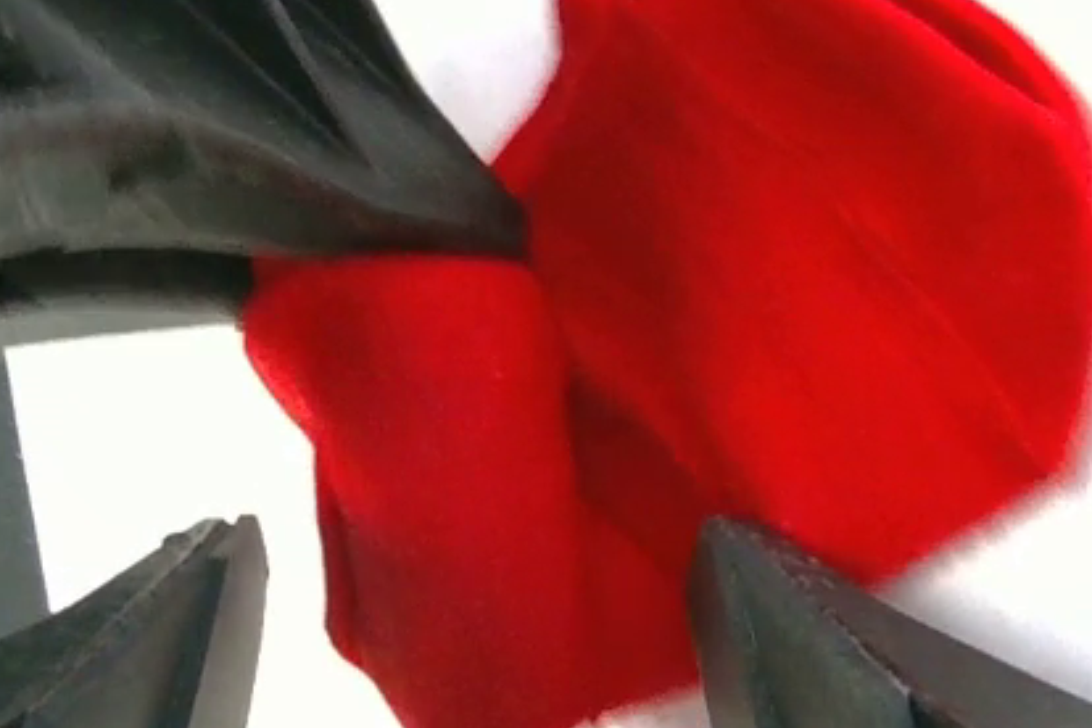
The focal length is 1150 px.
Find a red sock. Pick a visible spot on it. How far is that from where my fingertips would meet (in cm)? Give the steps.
Where the fingertips would meet: pixel (474, 538), depth ≈ 14.9 cm
Red sock: pixel (782, 346), depth ≈ 14.0 cm
Forward = object depth − fingertip depth = 14.0 − 14.9 = -0.9 cm
Right of the fingertips ≈ 3.8 cm
Down from the fingertips ≈ -2.4 cm
Straight-line distance = √(forward² + right² + down²) = √((-0.9)² + 3.8² + (-2.4)²) = 4.6 cm
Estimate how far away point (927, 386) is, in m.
0.13
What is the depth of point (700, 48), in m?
0.14
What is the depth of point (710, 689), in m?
0.14
